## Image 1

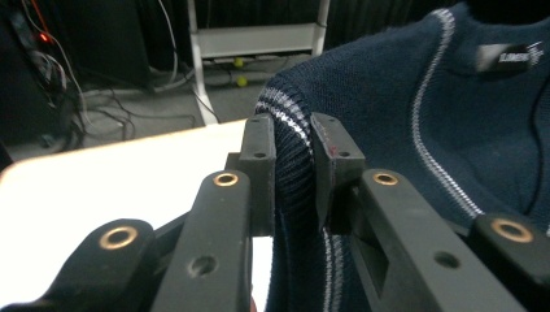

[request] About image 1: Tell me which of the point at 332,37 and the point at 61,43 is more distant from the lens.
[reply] point at 332,37
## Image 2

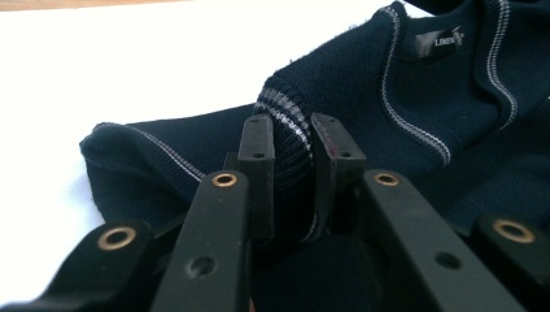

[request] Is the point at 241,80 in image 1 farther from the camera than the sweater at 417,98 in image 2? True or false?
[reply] true
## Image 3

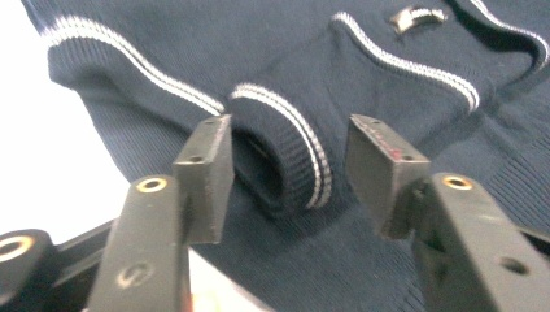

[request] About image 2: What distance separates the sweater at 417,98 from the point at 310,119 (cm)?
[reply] 10.6
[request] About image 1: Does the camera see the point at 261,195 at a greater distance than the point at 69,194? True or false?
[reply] false
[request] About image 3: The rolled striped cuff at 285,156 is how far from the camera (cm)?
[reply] 11.5
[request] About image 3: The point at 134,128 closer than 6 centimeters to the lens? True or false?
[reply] false
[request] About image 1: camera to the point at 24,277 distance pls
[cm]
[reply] 23.4
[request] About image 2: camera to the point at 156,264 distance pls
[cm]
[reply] 6.2
